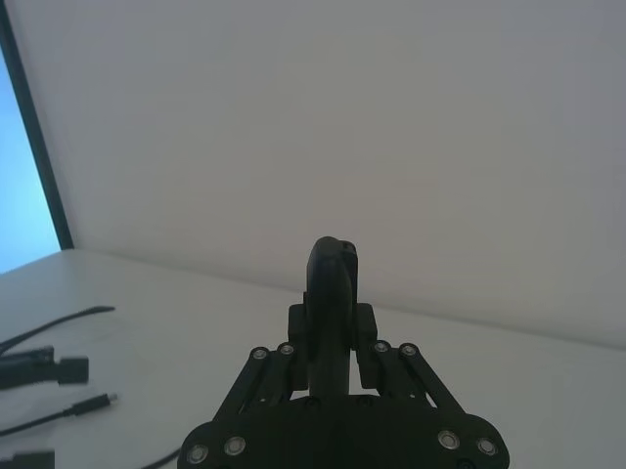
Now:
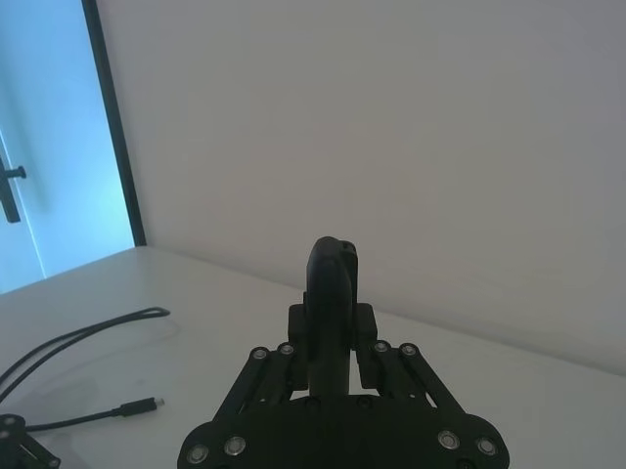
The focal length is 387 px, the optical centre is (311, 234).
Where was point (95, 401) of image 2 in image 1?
[42, 405]
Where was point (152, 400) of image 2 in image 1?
[105, 396]
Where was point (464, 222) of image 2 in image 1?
[385, 213]
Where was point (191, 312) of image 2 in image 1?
[133, 311]
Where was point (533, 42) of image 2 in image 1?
[434, 59]
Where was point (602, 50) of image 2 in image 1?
[485, 69]
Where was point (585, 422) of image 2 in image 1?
[482, 370]
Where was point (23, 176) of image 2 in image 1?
out of view
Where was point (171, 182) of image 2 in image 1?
[100, 182]
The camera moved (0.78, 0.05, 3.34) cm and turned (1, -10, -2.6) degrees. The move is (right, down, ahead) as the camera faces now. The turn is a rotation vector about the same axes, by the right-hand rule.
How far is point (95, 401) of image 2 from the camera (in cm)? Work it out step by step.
Same point in image 1: (42, 405)
Lens distortion: small
Corrected for the turn = (42, 405) rotated by (-1, 10, 2.6) degrees = (124, 386)
Shift in x = 124 − 95 = 29 px
Pixels from centre = 124 − 311 = -187 px
Depth = (focal length × move right − pixels from centre × move ahead) ÷ shift = (387 × 0.78 − (-187) × 3.34) ÷ 29 = (301.86 − (-624.58)) ÷ 29 = 926.44 ÷ 29 = 31.9 cm
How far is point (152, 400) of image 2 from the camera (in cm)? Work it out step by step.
Same point in image 1: (105, 396)
Lens distortion: small
Corrected for the turn = (105, 396) rotated by (-1, 10, 2.6) degrees = (177, 384)
Shift in x = 177 − 152 = 25 px
Pixels from centre = 177 − 311 = -134 px
Depth = (focal length × move right − pixels from centre × move ahead) ÷ shift = (387 × 0.78 − (-134) × 3.34) ÷ 25 = (301.86 − (-447.56)) ÷ 25 = 749.42 ÷ 25 = 30.0 cm
